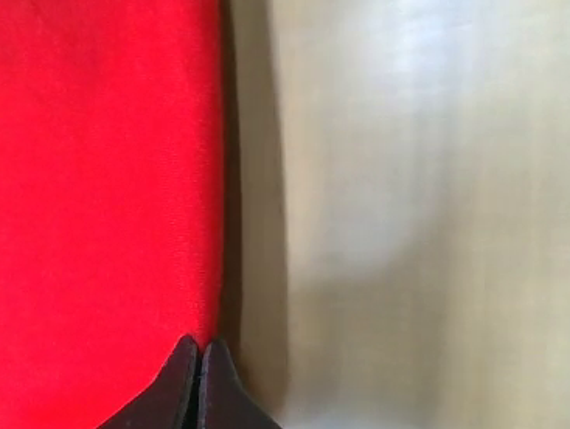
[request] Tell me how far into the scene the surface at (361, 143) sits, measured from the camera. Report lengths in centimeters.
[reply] 16 centimeters
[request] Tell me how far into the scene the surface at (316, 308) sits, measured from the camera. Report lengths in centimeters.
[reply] 17 centimeters
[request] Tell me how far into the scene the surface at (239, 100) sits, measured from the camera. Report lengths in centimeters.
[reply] 17 centimeters
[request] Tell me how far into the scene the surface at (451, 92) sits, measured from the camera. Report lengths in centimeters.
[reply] 15 centimeters
